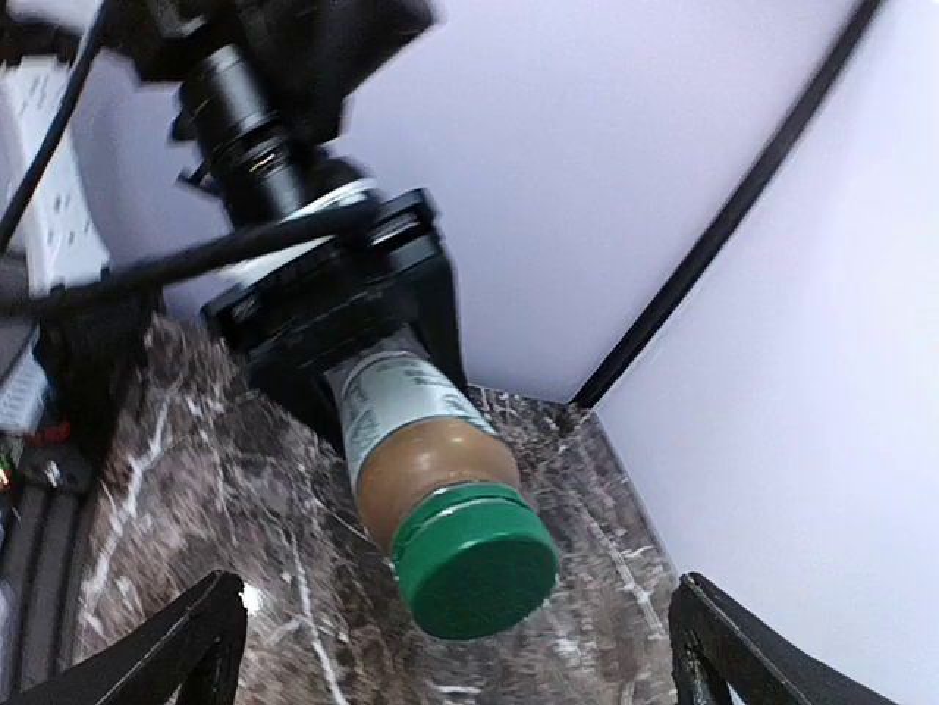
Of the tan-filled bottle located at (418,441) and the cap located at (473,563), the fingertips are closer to the cap.
